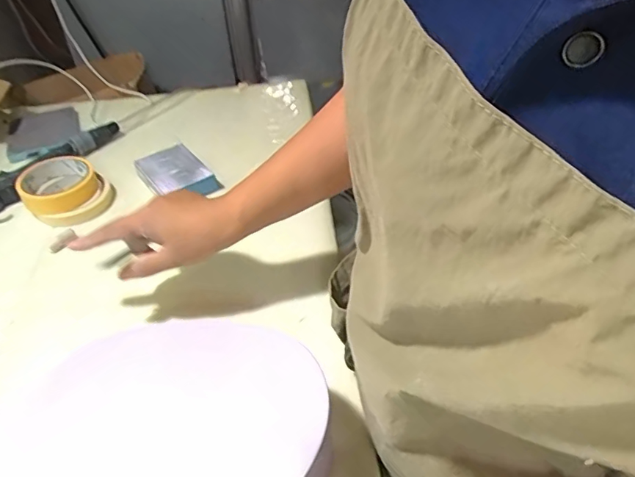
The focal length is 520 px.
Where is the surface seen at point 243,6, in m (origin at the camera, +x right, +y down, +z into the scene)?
(-0.138, -0.429, 0.961)

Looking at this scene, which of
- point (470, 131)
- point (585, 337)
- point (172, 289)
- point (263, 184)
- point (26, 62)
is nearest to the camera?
point (585, 337)

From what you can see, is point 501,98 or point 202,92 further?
point 202,92

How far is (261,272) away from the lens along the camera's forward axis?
21.17 inches

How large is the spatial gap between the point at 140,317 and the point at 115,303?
0.118ft

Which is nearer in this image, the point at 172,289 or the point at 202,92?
the point at 172,289

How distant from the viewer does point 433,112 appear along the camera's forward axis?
0.573 feet

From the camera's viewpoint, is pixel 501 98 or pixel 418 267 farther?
pixel 418 267

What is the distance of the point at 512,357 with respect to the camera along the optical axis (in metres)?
0.176

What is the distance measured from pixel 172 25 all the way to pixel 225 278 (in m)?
0.849

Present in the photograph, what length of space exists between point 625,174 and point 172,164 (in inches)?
22.67

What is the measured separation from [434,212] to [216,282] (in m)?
0.381

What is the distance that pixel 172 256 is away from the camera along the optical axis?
448 millimetres

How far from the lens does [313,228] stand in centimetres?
56.2

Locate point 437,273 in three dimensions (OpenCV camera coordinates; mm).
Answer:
(43, 13, 188)

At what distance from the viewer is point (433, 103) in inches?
6.87

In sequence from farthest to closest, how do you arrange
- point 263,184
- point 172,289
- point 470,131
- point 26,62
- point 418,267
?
point 26,62 → point 172,289 → point 263,184 → point 418,267 → point 470,131

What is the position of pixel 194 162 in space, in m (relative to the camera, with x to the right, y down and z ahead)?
(-0.156, -0.097, 0.652)

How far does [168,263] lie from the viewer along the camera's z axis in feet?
1.482

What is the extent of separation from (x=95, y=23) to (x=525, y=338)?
0.911 meters

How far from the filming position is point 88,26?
838 millimetres

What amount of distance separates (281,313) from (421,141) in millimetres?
340

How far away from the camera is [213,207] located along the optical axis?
1.454 ft
